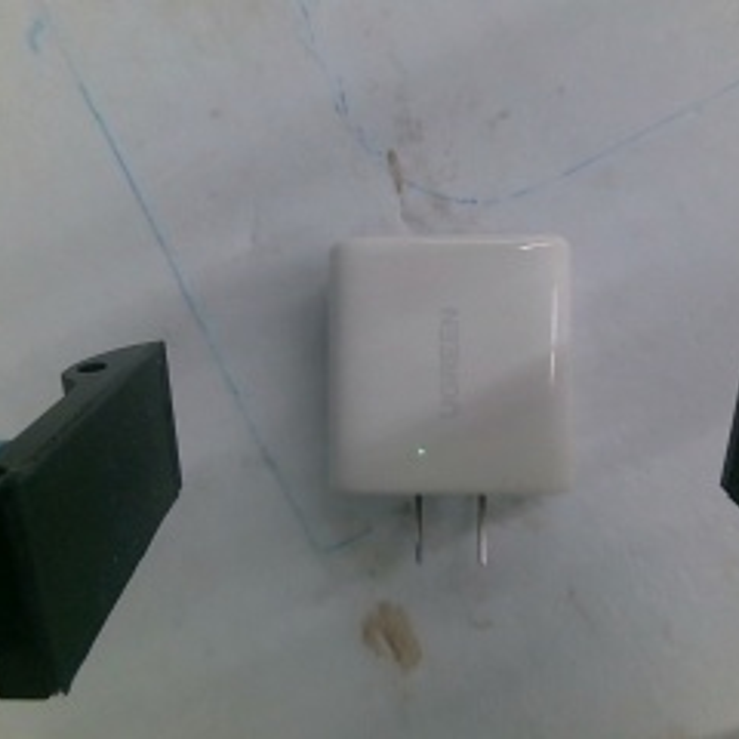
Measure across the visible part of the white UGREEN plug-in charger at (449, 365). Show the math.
Real span ≈ 4.7 cm
Edges: (449, 238), (449, 494)
Apparent span = 494 - 238 = 256 px
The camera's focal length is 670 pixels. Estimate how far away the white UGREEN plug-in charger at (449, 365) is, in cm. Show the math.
Distance from the camera = focal length * real span / apparent span = 670 * 4.7 / 256 = 12.3 cm
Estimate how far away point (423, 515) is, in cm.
15.0
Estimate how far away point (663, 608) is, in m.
0.145
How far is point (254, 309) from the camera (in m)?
0.154
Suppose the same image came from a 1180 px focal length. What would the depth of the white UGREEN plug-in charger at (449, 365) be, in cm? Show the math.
Distance from the camera = focal length * real span / apparent span = 1180 * 4.7 / 256 = 21.7 cm
